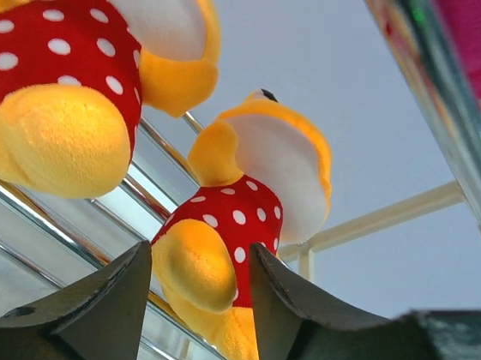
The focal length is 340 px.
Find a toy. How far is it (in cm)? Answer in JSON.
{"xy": [261, 160], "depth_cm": 21.4}
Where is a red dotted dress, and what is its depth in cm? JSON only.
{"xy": [64, 42], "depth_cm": 13.3}
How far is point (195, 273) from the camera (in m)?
0.148
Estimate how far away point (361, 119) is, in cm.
42.9
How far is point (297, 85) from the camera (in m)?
0.412
